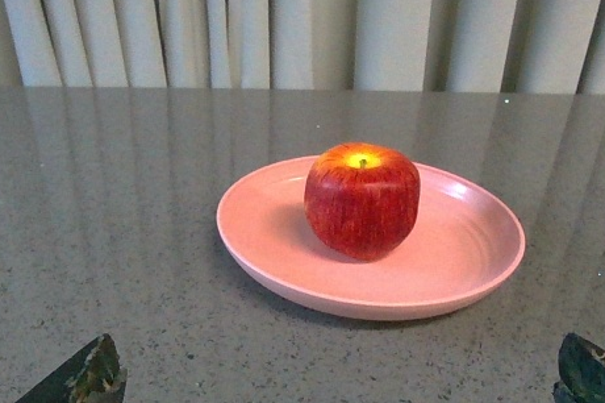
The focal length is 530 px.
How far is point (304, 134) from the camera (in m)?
0.565
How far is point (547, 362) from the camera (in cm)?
26.5
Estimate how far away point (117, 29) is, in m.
0.678
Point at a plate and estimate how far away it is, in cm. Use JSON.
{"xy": [464, 244], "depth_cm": 35.1}
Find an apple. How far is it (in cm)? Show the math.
Location: (363, 185)
Edges: (305, 189), (418, 212)
Span in pixels = sqrt((418 - 305)^2 + (212 - 189)^2) = 115 px
Real span: about 6.9 cm
Distance = focal length * real span / span in pixels = 530 * 6.9 / 115 = 31.8 cm
